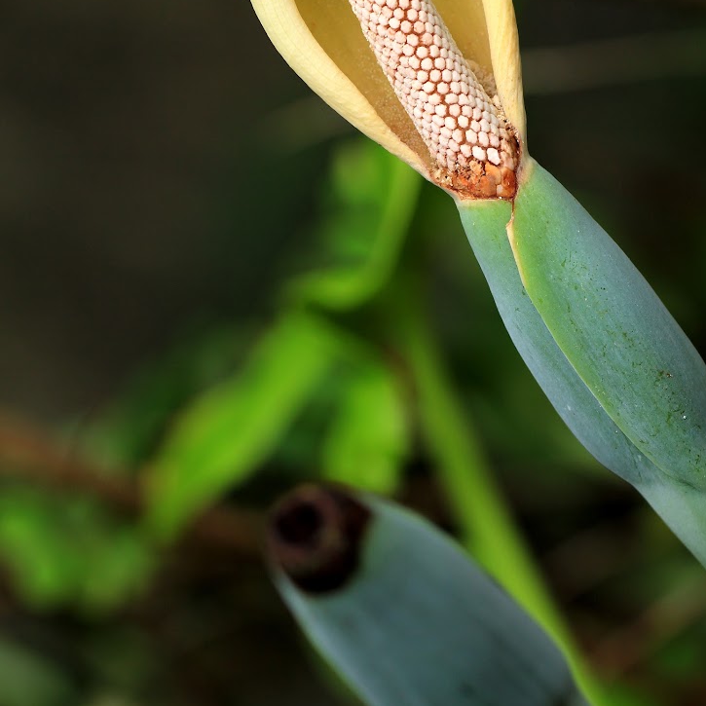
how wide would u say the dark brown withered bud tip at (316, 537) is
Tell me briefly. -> I'd put it at 0.017 m.
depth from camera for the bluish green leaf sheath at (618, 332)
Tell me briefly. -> 0.325 m or so.
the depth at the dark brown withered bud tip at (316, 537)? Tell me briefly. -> Depth: 0.326 m.
